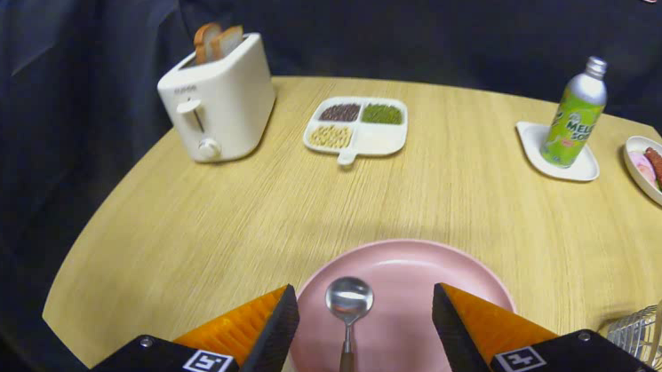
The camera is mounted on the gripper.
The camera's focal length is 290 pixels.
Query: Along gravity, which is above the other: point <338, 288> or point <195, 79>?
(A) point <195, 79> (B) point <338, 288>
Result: A
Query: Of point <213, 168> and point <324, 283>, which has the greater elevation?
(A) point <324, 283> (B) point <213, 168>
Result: A
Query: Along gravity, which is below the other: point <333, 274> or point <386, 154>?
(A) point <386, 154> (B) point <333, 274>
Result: A
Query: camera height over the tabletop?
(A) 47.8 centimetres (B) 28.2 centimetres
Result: B
